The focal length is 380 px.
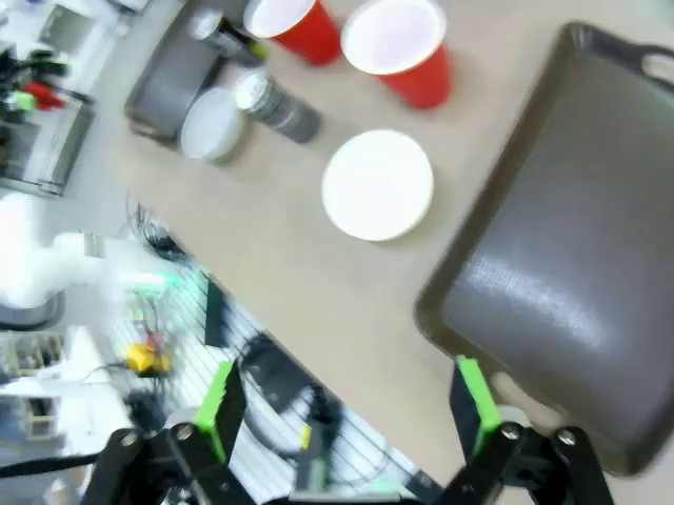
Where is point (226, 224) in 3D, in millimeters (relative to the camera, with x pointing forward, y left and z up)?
(540, 168, 53)

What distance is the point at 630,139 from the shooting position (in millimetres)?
290

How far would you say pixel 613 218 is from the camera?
295mm

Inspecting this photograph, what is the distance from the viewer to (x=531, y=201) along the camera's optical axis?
1.110 ft

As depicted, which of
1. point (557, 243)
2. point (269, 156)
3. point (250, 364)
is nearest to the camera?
point (557, 243)

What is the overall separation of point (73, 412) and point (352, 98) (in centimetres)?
123.6

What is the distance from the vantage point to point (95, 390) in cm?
88.0

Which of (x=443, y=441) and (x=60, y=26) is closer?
(x=443, y=441)

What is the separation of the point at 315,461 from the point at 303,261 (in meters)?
0.324

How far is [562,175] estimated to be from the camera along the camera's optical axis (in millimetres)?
324

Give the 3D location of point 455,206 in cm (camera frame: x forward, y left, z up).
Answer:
(37.9, -11.7, 5.6)

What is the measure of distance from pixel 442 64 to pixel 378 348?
11.81 inches

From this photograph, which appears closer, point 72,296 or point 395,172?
point 395,172

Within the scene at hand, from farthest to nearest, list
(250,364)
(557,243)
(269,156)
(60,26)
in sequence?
(60,26) > (250,364) > (269,156) > (557,243)

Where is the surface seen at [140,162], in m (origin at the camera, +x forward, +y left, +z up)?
(0.698, 0.416, 0.203)

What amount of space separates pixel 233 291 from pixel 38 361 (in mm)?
2752

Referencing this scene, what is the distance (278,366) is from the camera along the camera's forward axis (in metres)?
0.633

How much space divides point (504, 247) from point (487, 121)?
0.455 feet

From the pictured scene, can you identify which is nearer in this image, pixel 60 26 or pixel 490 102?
pixel 490 102

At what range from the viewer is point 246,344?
67.2cm

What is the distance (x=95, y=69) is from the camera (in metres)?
3.187

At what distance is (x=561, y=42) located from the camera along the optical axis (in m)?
0.314

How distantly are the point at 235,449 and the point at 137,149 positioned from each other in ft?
2.141
